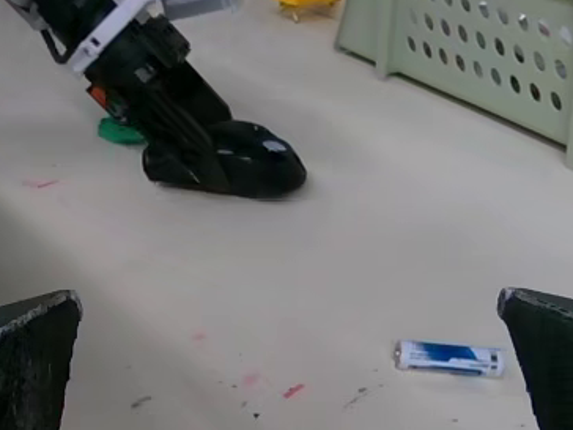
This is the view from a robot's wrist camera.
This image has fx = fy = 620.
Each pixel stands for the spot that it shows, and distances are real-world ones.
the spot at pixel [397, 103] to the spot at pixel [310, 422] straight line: 36.0 cm
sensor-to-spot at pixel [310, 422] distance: 25.0 cm
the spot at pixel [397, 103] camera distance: 55.1 cm
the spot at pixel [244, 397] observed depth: 25.8 cm
